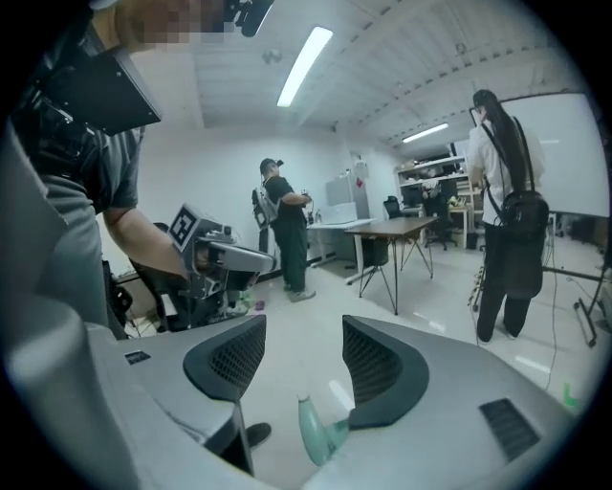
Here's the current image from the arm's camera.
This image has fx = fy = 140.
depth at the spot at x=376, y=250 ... 2.20 m
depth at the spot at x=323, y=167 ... 2.97 m
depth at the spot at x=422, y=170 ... 3.73 m
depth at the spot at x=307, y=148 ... 2.79 m
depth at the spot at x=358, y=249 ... 2.06 m
